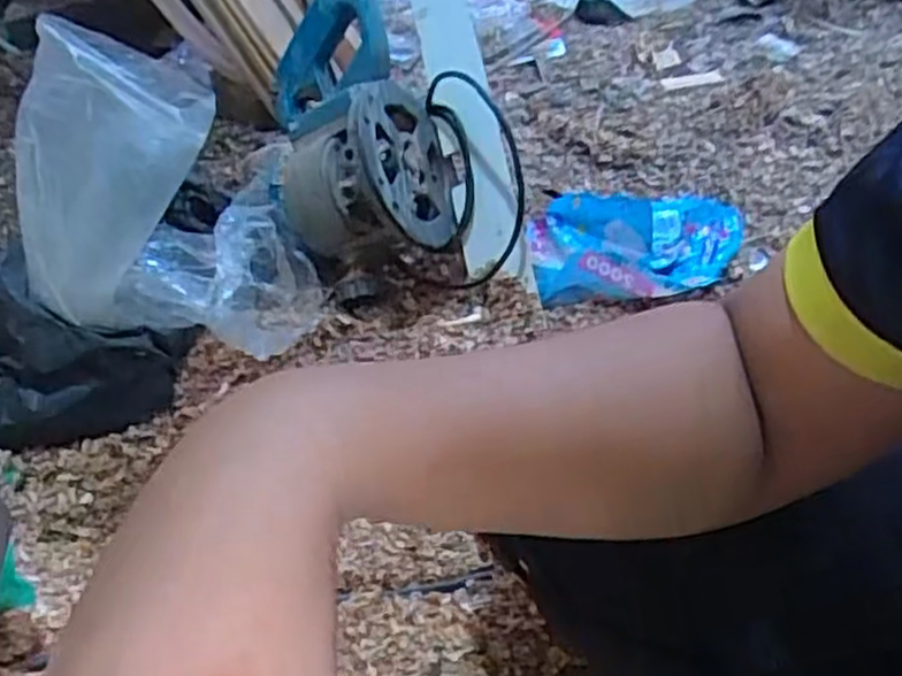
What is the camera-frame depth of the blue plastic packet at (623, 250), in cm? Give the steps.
Opposite edges: (530, 251), (743, 240)
Real span across the view ≈ 20.0 cm
Apparent span = √((743 - 530)² + (251 - 240)²) = 213 px
Focal length ≈ 860 px
Distance from the camera = focal length × real span / apparent span = 860 × 20.0 / 213 = 80.8 cm
